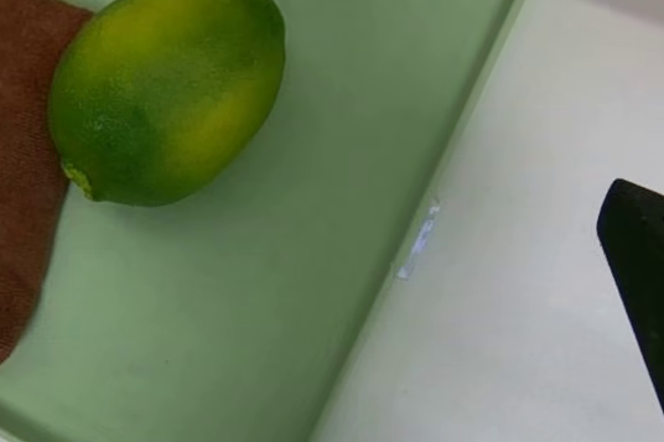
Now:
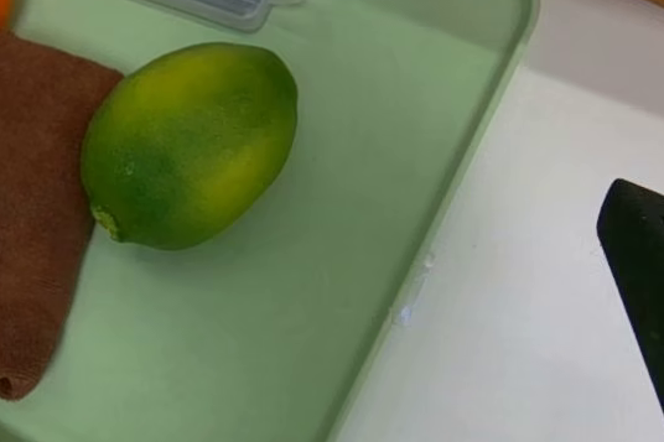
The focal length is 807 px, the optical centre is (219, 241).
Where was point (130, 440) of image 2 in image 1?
[118, 408]
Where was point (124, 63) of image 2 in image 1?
[92, 0]
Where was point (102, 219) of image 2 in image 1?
[74, 177]
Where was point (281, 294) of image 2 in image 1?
[274, 248]
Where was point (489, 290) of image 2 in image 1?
[501, 238]
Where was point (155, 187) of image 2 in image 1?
[127, 142]
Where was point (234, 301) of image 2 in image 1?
[223, 257]
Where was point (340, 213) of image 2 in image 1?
[335, 157]
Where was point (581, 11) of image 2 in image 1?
out of view
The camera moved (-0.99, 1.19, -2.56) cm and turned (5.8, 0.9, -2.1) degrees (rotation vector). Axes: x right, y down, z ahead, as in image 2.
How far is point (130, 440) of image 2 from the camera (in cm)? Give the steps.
Same point in image 1: (118, 408)
Lens distortion: small
Without the rotation = (118, 408) rotated by (-5.8, -0.9, 2.1) degrees = (94, 492)
Shift in y = 492 - 440 = 52 px
Pixels from centre = 492 - 241 = 251 px
Depth = (focal length · move down - pixels from centre · move ahead) / shift = (807 · 1.19 - 251 · (-2.56)) / 52 = (960.33 - (-642.56)) / 52 = 1602.89 / 52 = 30.8 cm
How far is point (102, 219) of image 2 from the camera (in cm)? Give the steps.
Same point in image 1: (74, 177)
Lens distortion: small
Without the rotation = (74, 177) rotated by (-5.8, -0.9, 2.1) degrees = (62, 253)
Shift in x = 62 - 102 = -40 px
Pixels from centre = 62 - 219 = -157 px
Depth = (focal length · move right - pixels from centre · move ahead) / shift = (807 · (-0.99) - (-157) · (-2.56)) / (-40) = (-798.93 - 401.92) / (-40) = -1200.85 / (-40) = 30.0 cm
